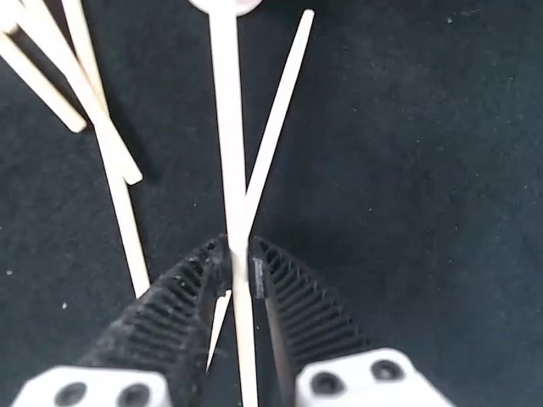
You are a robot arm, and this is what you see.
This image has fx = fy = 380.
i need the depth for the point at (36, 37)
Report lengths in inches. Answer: 5.2
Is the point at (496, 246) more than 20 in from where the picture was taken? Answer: no
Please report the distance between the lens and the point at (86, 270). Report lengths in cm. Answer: 14.6
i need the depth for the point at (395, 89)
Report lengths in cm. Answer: 16.9
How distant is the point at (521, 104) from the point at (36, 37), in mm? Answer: 208
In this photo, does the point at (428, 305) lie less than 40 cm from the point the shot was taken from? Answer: yes
